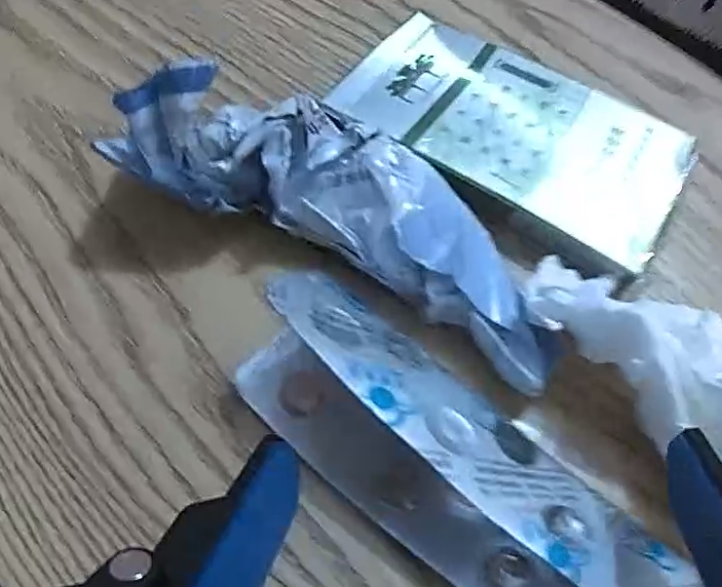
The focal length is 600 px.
crumpled blue wrapper pixel: <334, 189>
pixel of the flat silver-green box: <538, 150>
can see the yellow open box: NO.
the white tissue observed depth: 11 centimetres.
the silver blister pack at <461, 481> camera range: 11 centimetres.
